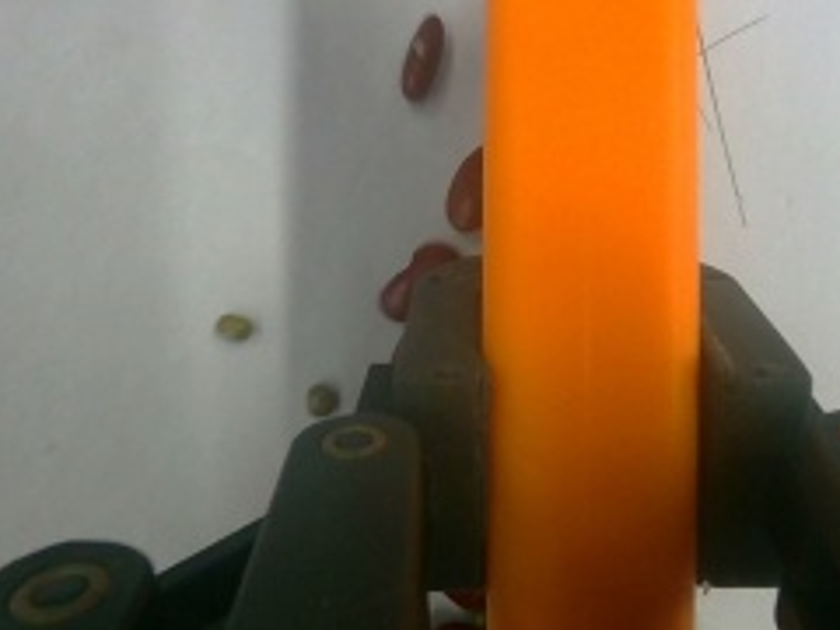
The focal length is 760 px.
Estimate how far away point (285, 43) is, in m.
0.122
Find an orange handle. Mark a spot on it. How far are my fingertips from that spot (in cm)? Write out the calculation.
Where the fingertips would meet: pixel (573, 376), depth ≈ 11.2 cm
Orange handle: pixel (589, 138), depth ≈ 6.9 cm
Ahead = object depth - fingertip depth = 6.9 - 11.2 = -4.3 cm
Right of the fingertips ≈ -0.2 cm
Down from the fingertips ≈ -2.4 cm
Total distance = sqrt(ahead^2 + right^2 + down^2) = sqrt((-4.3)^2 + (-0.2)^2 + (-2.4)^2) = 4.9 cm
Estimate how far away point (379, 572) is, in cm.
5.3
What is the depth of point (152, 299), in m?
0.114
